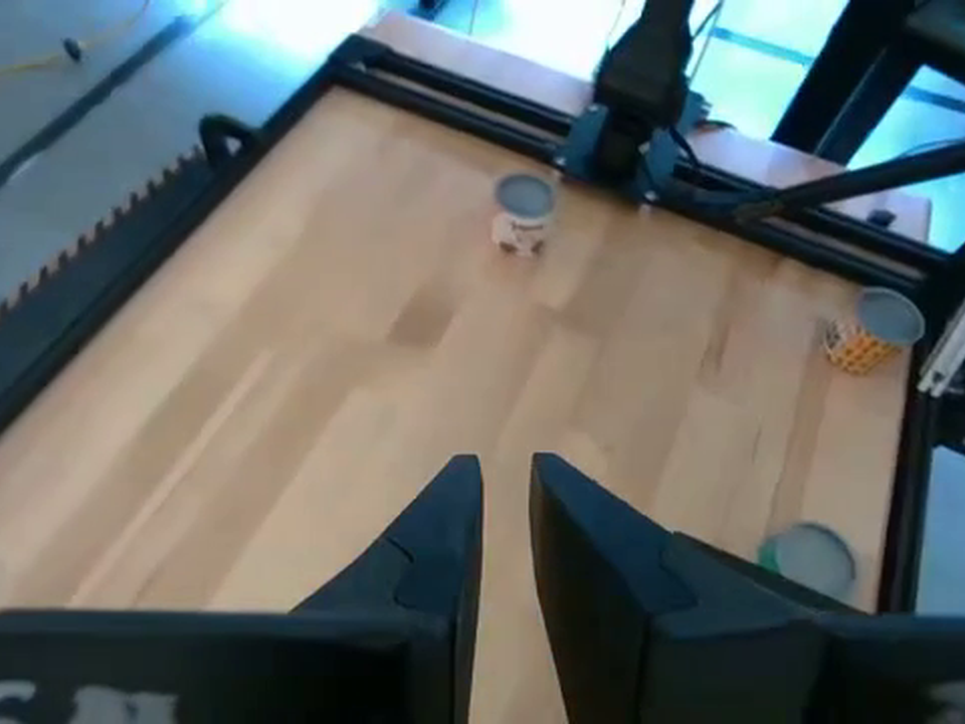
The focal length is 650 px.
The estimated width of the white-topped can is 5 centimeters.
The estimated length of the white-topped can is 8 centimeters.
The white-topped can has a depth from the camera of 66 centimeters.
